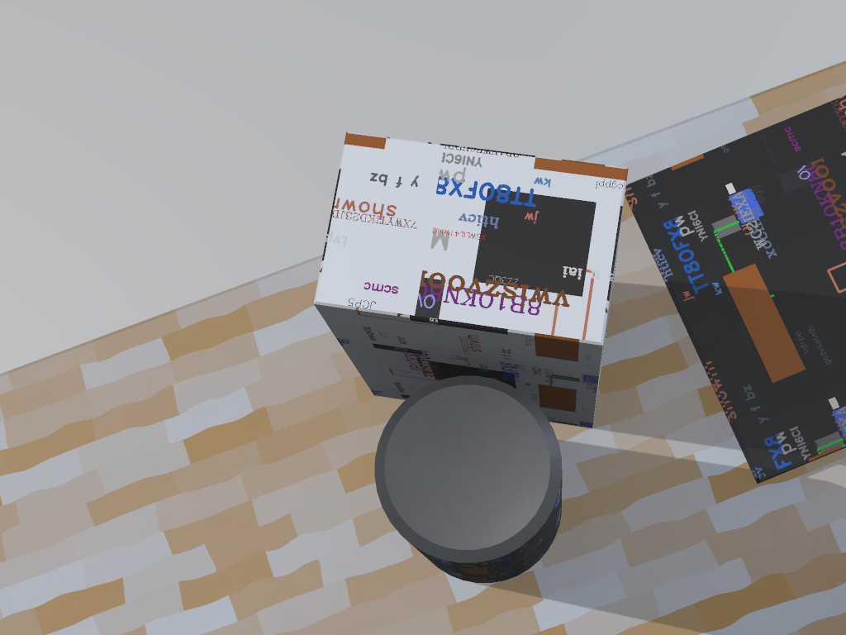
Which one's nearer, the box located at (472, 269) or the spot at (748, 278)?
the box located at (472, 269)

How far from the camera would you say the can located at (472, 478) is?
roughly 51.4 cm

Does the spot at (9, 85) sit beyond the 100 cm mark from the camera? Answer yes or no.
yes

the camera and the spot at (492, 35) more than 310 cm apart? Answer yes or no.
no

